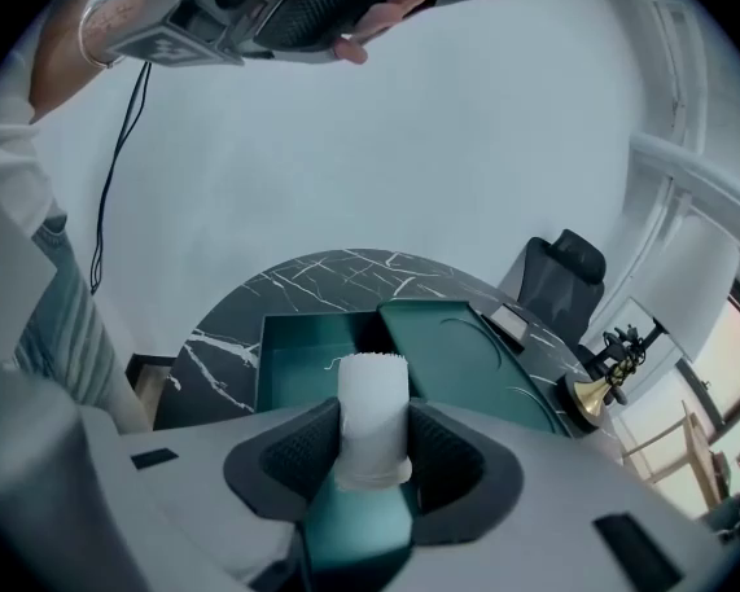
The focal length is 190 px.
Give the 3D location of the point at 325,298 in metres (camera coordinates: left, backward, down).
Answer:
(0.074, -0.320, 0.004)

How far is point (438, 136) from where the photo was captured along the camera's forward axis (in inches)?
18.66

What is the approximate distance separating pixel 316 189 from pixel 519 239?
0.94 metres

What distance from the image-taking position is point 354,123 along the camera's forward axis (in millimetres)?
419

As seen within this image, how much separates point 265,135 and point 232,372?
1.752 feet

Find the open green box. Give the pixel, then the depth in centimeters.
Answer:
[302, 352], 21.9 centimeters

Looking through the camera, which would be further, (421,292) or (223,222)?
(223,222)

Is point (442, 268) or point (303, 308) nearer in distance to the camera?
point (303, 308)

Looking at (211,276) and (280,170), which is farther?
(211,276)

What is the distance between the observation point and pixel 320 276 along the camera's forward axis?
36.8 centimetres

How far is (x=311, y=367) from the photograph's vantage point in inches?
8.23

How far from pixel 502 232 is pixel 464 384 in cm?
86.3

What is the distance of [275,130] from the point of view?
1.225 feet

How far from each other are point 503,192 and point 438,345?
2.573 feet

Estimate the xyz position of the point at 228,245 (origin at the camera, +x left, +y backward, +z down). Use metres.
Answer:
(0.434, -0.516, -0.155)

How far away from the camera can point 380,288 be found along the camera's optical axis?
1.278 ft

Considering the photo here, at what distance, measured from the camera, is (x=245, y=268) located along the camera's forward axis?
583 millimetres

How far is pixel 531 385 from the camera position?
0.545 ft
